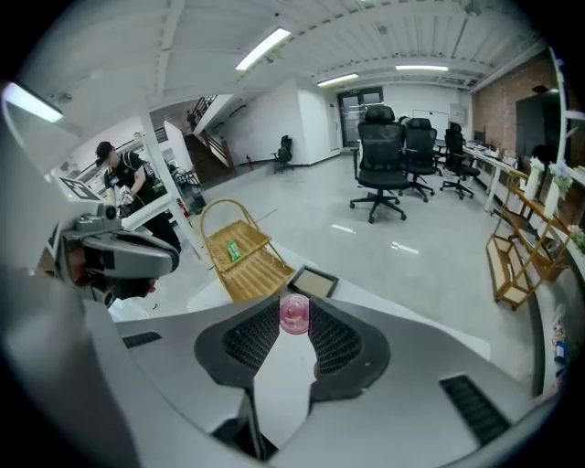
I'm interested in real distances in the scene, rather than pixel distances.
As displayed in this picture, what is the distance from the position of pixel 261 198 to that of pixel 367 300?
247.0 centimetres

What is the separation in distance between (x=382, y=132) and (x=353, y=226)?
1136 millimetres

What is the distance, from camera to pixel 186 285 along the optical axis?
1.09m

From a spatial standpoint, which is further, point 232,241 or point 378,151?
point 378,151

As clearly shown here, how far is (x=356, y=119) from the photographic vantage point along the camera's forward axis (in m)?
4.31

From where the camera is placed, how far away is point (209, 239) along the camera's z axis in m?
0.42

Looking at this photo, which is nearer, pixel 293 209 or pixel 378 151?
pixel 378 151

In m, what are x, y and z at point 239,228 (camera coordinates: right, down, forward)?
(-0.201, -0.006, 0.479)

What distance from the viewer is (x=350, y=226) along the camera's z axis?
1.39m

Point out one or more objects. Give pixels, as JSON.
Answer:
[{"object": "small pink cup", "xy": [294, 314]}]

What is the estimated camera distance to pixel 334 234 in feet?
4.38

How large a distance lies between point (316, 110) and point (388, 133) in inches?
150.58

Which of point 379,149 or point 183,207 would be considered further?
point 183,207

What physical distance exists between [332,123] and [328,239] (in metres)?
5.35

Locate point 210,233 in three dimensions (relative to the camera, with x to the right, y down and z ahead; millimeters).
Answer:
(-1223, 55, 1835)

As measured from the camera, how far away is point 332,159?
4.64 metres

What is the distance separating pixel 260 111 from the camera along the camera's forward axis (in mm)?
3930

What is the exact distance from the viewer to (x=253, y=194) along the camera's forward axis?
2.88 metres
